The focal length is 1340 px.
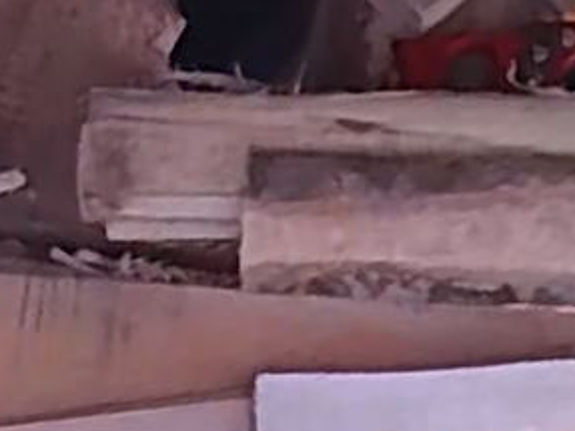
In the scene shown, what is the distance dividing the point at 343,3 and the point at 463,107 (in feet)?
0.51

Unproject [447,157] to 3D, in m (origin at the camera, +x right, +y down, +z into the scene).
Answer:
(0.095, -0.035, 0.794)

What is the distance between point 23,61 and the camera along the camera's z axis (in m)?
1.64

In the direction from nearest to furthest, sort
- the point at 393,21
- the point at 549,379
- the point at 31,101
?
1. the point at 549,379
2. the point at 393,21
3. the point at 31,101

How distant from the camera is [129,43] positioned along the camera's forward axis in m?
1.65

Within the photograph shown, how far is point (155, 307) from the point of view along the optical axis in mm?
815

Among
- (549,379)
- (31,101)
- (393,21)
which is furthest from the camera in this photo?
(31,101)

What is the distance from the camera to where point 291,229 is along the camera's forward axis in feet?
2.58

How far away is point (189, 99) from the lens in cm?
81.4

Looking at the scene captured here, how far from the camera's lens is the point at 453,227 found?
778mm

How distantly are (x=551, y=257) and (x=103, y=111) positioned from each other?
0.28 metres

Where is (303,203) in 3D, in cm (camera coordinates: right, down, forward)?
(1.0, -0.7, 78.8)

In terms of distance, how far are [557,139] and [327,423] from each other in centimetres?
22.1

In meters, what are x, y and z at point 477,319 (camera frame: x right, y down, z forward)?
(0.113, 0.062, 0.794)

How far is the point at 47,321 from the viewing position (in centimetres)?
80.8

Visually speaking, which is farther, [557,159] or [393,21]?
[393,21]

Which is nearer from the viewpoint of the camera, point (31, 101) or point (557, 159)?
point (557, 159)

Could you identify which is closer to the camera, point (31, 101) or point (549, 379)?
point (549, 379)

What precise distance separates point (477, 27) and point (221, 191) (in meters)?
0.21

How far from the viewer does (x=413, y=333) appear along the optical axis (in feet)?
2.62

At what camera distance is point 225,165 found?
0.81m

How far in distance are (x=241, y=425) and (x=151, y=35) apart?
0.97 meters

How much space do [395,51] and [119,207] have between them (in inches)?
8.54
